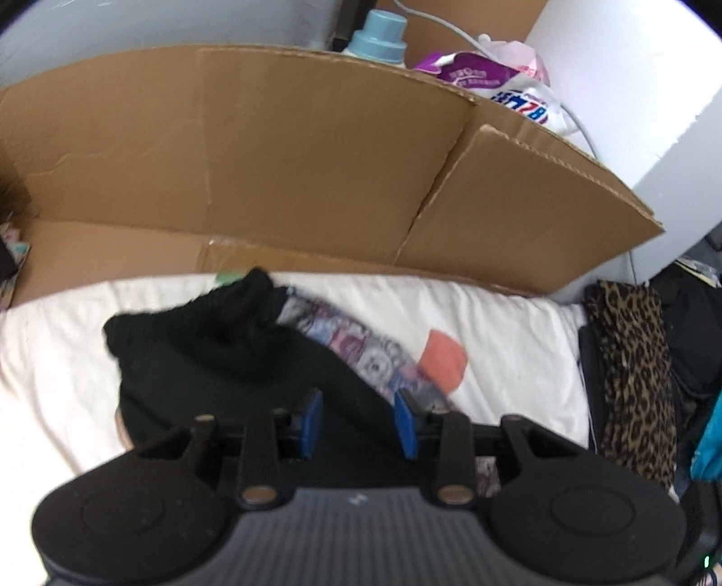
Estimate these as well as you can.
Can you tell how far the big cardboard sheet near (270, 157) is from the camera in inches? Answer in JSON. Answer: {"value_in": 10.4}
How far is the black garment near (216, 347) from where the picture was taken in inches? Answer in JSON. Answer: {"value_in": 9.9}
Estimate the camera's range to point (182, 80). [inches] Answer in JSON. Answer: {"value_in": 7.6}
Is point (235, 98) nearer to the camera than point (371, 264), or the other way round? Answer in JSON. Answer: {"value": "point (235, 98)"}
Could you estimate how far point (130, 203) is from the camera in inches? Answer in JSON. Answer: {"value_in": 11.7}
I need to know: is point (474, 342) over 20 inches from the camera? Answer in JSON. Answer: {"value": false}
Depth reading at point (261, 328) in inches? Answer in JSON. Answer: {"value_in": 10.8}
